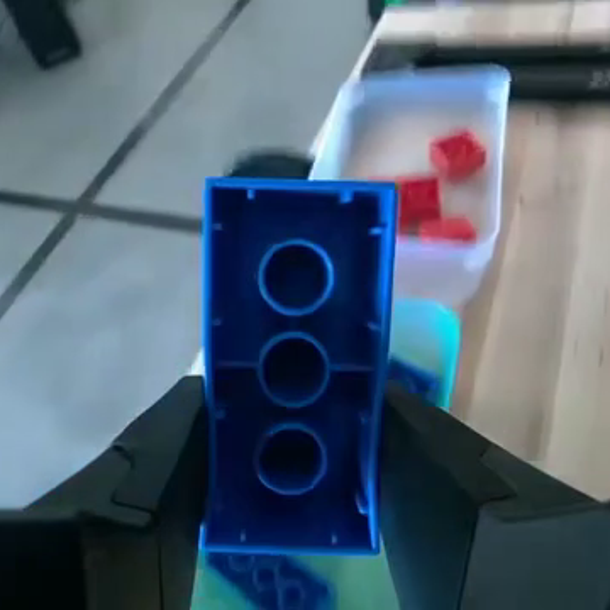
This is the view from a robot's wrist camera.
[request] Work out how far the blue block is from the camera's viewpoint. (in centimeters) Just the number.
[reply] 9.8
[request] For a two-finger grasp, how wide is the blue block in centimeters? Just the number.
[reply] 3.0
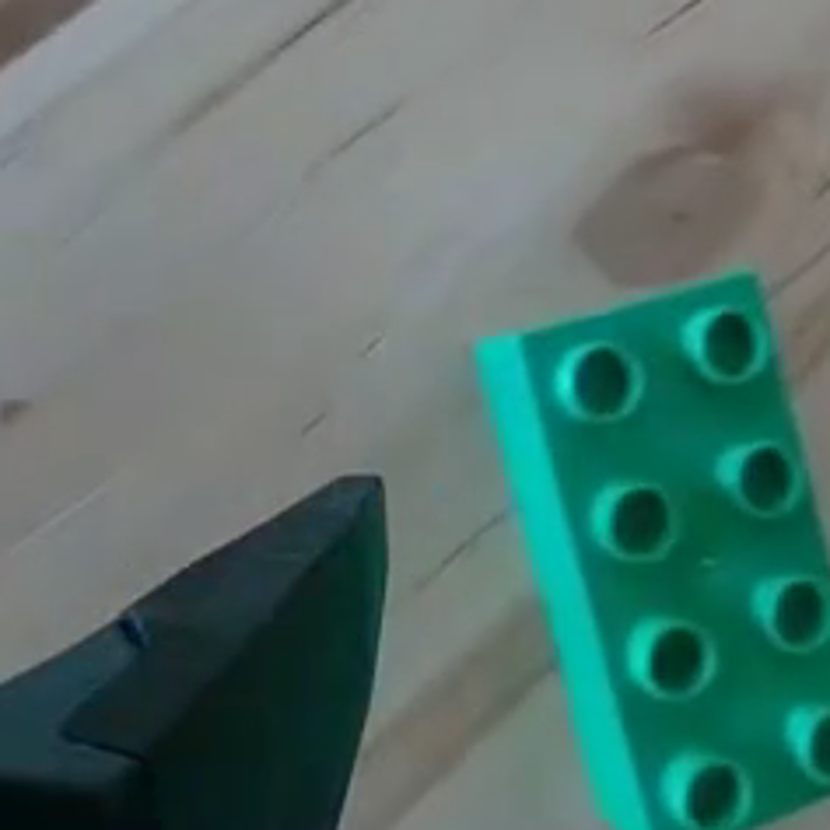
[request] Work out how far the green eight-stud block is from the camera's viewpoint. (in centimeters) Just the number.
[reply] 12.9
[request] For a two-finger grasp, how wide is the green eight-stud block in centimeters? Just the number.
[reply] 3.4
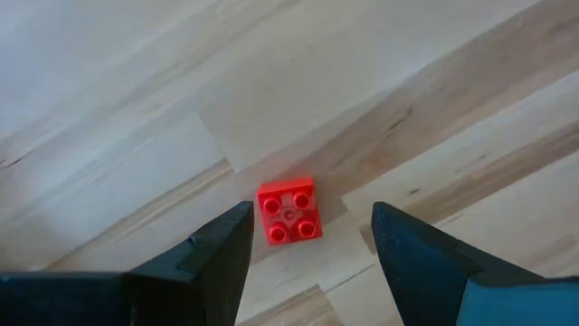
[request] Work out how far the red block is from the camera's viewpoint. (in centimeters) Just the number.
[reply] 16.0
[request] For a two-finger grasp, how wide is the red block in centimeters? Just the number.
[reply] 3.2
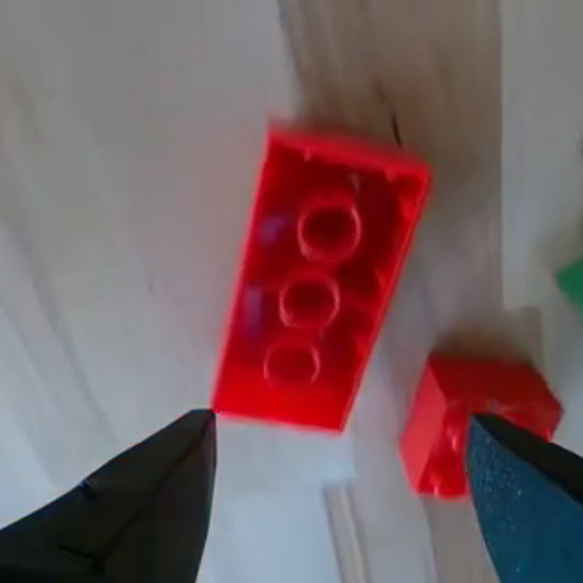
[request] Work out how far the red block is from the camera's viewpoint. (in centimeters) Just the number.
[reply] 12.1
